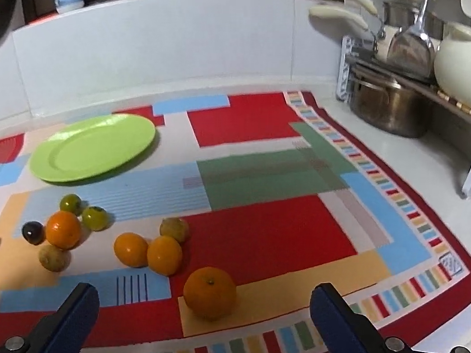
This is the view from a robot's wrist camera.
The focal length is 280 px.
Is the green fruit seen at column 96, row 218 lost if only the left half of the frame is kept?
No
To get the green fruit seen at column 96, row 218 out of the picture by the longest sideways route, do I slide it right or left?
Right
